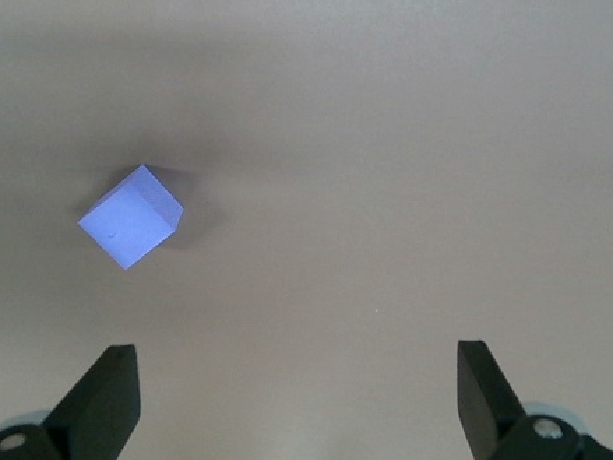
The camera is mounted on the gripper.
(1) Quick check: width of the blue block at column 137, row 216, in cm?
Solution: 7.8 centimeters
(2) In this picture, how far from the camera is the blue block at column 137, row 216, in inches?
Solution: 18.8 inches
